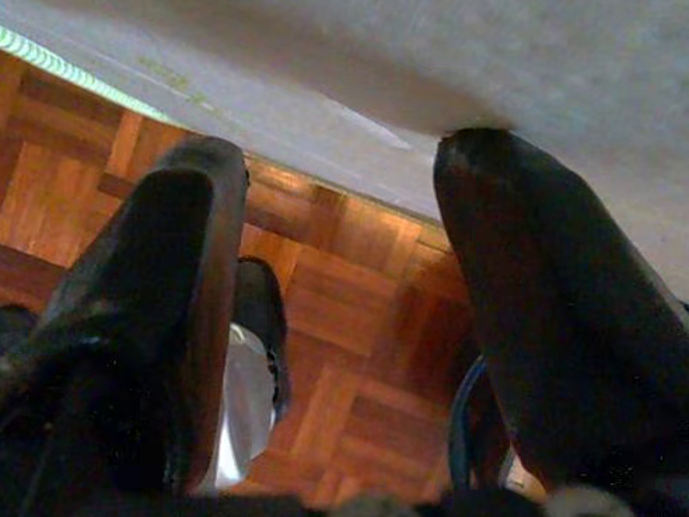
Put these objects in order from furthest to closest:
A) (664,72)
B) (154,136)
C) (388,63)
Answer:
(154,136)
(388,63)
(664,72)

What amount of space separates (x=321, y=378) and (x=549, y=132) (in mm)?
639

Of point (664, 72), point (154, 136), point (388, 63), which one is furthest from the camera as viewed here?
point (154, 136)

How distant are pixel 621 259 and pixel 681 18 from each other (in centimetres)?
2.6

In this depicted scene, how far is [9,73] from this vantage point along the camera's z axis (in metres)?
0.66

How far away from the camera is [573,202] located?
0.07m

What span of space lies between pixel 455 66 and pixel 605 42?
1.9 cm

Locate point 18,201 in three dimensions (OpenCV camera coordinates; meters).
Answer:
(-0.388, -0.068, 0.671)

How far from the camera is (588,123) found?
0.07m

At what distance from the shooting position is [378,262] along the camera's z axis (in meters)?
0.69

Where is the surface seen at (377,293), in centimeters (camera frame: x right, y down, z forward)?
(3.9, 4.2, 68.9)

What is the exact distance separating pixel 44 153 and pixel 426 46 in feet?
2.33

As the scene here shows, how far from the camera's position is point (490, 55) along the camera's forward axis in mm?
65

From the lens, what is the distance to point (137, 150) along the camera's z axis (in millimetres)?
664

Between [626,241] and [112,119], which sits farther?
[112,119]

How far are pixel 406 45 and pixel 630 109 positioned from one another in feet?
0.09

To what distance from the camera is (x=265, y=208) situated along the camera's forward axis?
675 millimetres

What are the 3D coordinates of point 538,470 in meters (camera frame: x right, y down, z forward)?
(0.023, 0.025, 0.069)

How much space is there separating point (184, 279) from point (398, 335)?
0.64 meters

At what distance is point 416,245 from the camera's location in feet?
2.24

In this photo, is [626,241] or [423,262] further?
[423,262]

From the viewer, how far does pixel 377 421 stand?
70.5 cm
